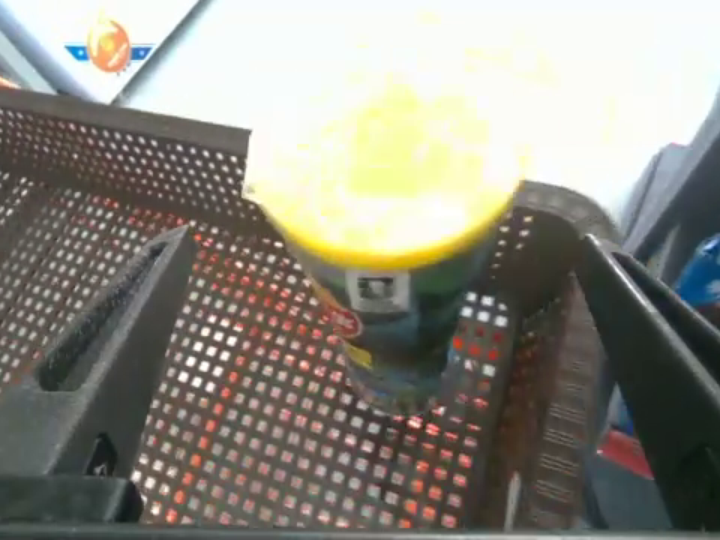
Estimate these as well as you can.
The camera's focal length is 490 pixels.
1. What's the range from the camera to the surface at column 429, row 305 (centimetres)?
~13.1 centimetres
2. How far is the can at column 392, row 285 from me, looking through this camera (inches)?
~4.6 inches
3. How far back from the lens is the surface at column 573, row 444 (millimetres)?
~207 millimetres
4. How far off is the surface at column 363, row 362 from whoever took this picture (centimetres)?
~18.5 centimetres
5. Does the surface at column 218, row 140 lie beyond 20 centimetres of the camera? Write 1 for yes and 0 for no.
1
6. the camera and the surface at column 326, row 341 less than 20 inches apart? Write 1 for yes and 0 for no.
1
